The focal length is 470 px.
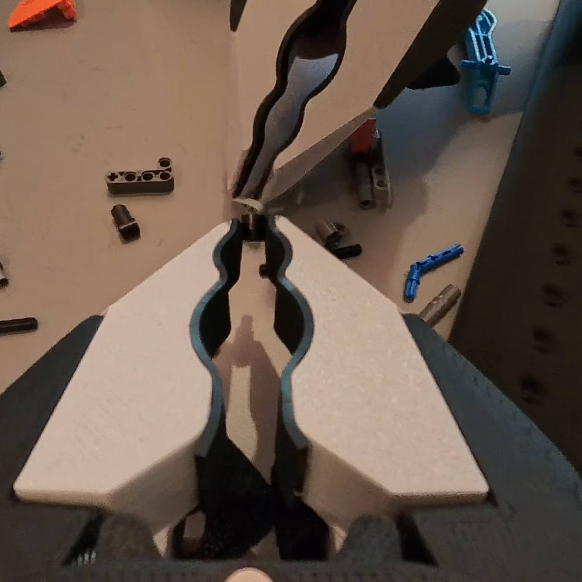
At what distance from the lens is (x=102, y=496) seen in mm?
62

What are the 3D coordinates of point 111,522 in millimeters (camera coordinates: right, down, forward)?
(-23, 29, 59)

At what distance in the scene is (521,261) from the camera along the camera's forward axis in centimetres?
20.1

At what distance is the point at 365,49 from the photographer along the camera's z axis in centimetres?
17.0

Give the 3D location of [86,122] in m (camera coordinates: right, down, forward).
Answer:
(-0.109, -0.090, 0.238)

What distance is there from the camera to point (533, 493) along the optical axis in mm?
67

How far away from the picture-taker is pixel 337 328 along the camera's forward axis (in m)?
0.093

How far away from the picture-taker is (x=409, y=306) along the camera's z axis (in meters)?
0.208

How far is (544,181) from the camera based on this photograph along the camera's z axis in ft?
0.734

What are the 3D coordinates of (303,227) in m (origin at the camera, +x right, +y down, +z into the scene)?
(0.004, -0.031, 0.221)

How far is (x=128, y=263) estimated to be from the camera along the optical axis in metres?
0.201

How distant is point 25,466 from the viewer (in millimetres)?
64
